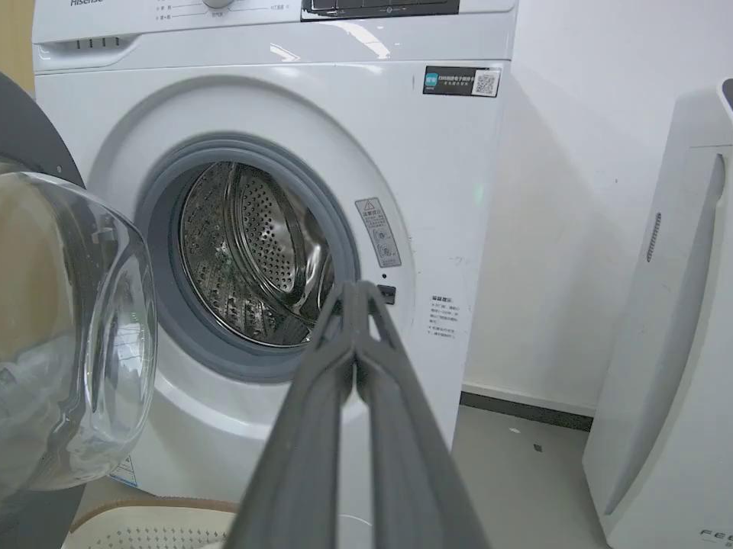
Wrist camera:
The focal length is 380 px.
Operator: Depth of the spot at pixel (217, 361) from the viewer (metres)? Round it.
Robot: about 0.54 metres
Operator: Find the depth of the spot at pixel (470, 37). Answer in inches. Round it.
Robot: about 13 inches
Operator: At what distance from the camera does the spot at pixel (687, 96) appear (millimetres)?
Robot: about 564 millimetres
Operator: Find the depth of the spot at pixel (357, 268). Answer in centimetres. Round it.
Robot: about 44 centimetres
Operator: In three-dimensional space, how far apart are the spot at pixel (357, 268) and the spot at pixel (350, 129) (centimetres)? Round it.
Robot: about 15 centimetres
